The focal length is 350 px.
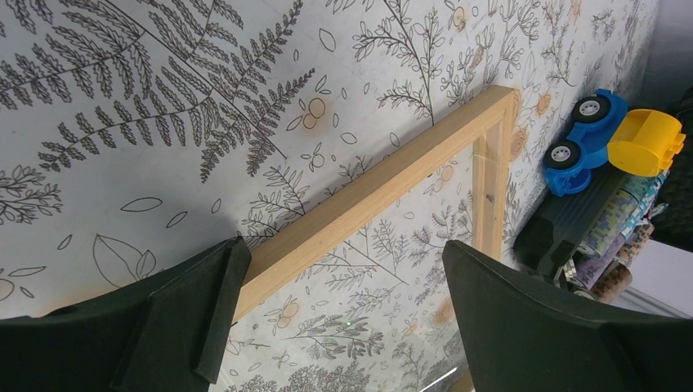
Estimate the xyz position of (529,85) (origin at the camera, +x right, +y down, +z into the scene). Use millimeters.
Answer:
(132, -83, 253)

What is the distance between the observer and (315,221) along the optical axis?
16.7cm

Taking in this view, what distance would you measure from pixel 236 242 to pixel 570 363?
0.115 m

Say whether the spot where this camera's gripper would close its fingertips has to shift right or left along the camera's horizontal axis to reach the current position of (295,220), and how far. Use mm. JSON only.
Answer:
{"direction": "left", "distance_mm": 23}

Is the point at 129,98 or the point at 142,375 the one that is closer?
the point at 142,375

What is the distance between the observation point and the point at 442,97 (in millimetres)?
197

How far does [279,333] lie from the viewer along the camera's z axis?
19.3 centimetres

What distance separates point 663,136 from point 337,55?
28.5 cm

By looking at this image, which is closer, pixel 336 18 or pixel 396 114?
pixel 336 18

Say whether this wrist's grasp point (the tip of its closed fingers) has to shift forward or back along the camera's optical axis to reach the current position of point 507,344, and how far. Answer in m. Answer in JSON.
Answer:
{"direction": "back", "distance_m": 0.058}

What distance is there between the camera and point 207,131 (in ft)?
0.408

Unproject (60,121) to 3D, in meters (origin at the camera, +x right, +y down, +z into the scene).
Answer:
(-0.081, -0.022, 0.097)

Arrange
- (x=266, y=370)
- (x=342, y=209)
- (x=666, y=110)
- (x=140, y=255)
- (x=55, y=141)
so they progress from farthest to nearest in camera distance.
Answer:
(x=666, y=110), (x=266, y=370), (x=342, y=209), (x=140, y=255), (x=55, y=141)

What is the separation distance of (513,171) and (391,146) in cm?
16.0

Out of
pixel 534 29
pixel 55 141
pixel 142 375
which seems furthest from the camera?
pixel 534 29

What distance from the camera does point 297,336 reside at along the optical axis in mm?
205

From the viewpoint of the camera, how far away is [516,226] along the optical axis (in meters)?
0.354

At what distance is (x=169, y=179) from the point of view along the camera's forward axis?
12.3cm

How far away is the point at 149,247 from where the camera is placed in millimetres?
128

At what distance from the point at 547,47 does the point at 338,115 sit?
0.185m

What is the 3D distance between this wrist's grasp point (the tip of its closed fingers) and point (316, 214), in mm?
27

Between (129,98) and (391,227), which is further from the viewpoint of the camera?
(391,227)

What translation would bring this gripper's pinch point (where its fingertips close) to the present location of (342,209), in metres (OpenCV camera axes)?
(-0.001, -0.014, 0.021)

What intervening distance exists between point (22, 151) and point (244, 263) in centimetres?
8.2

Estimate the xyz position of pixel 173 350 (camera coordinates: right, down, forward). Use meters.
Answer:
(-0.045, 0.039, 0.089)

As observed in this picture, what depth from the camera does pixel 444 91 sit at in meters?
0.196

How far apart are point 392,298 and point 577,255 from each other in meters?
0.241
